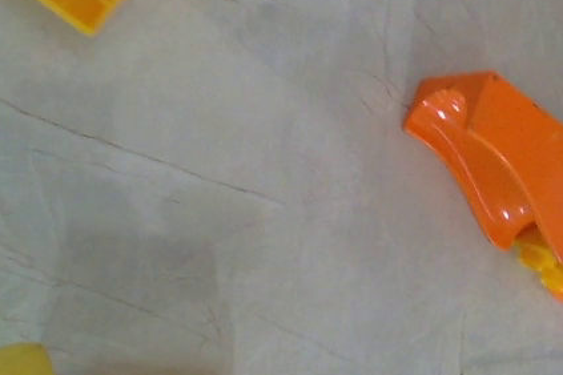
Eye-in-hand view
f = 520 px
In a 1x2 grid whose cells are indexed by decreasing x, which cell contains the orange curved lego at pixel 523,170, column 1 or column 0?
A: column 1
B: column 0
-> B
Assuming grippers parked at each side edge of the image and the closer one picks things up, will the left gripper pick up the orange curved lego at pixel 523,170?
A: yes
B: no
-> B
